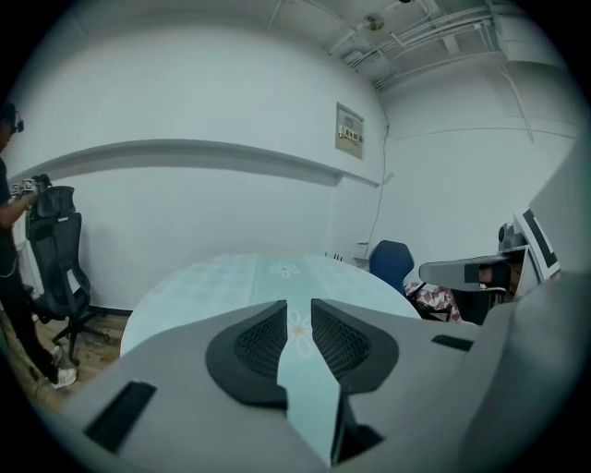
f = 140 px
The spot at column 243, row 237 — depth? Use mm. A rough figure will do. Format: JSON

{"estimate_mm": 1112}

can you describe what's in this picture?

a gripper is held over a table with a pale patterned tablecloth in a white-walled room, with a person standing near a black office chair on the left and a blue chair on the right.

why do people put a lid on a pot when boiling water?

the lid traps heat, so the water boils faster.

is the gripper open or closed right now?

it's open, with a gap between the two black fingers.

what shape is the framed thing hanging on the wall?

it's rectangular.

